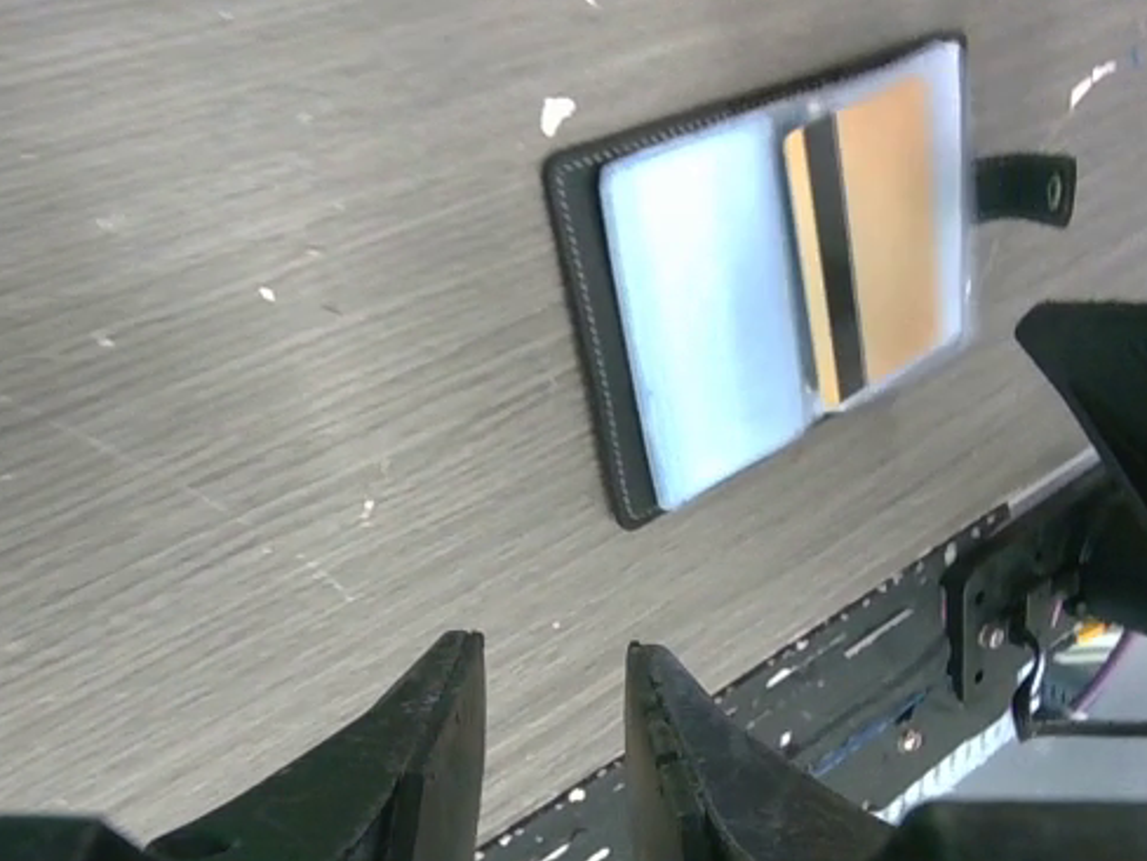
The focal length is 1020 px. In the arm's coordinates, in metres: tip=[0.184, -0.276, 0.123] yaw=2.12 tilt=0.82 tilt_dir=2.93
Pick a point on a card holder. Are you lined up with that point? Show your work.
Card holder: pixel (790, 102)
Going straight down, the gripper lands at: (274, 490)
Gap right in the image ≈ 0.148 m
Gap up in the image ≈ 0.089 m
Image right, in the arm's axes = (cos(yaw), sin(yaw)) = (cos(2.12), sin(2.12)) = (-0.522, 0.853)
Image up, in the arm's axes = (-sin(yaw), cos(yaw)) = (-0.853, -0.522)
Move = gap right * image right + gap up * image up = 0.148 * (-0.522, 0.853) + 0.089 * (-0.853, -0.522) = (-0.153, 0.080) m
Target = tip + move = (0.184, -0.276) + (-0.153, 0.080) = (0.031, -0.196) m
Length of the move = sqrt((-0.153)^2 + 0.080^2) = 0.173 m
Lined up (within 0.02 m)? 0.173 >= 0.02, so no
